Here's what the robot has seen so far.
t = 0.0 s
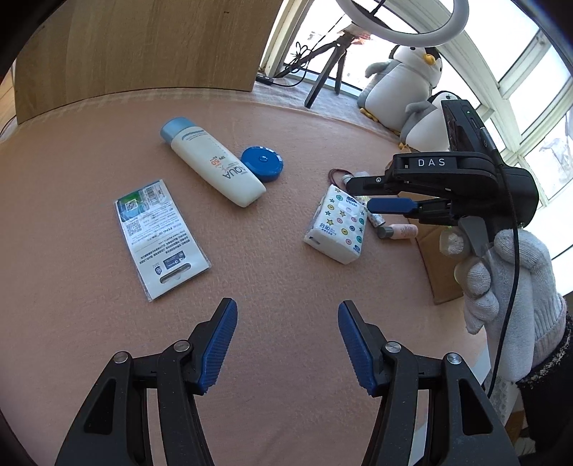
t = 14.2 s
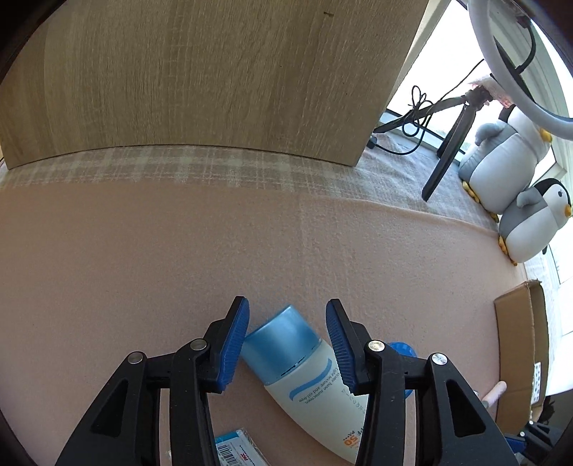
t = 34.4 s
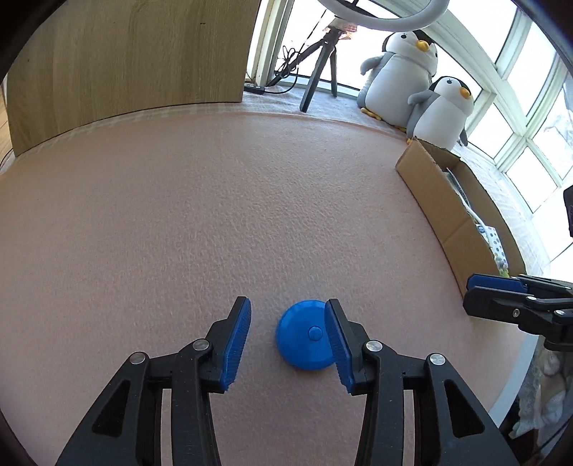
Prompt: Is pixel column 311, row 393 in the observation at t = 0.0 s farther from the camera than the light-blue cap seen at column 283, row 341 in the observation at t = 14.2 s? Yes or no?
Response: yes

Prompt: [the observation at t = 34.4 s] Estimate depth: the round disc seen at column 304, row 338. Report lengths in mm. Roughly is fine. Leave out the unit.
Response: 132

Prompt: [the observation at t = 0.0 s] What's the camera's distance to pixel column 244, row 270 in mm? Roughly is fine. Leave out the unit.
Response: 186

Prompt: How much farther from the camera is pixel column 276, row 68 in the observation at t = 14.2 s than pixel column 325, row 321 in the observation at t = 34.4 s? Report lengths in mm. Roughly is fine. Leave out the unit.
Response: 33

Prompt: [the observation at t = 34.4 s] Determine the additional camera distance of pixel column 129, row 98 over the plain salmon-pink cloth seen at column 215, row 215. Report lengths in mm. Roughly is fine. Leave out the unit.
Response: 53

